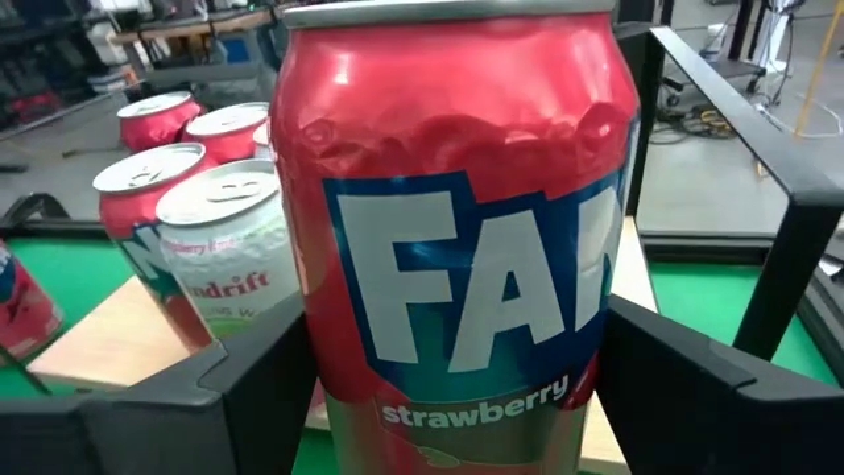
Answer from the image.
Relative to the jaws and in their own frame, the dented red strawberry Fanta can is 6mm left, 33mm up and 40mm back.
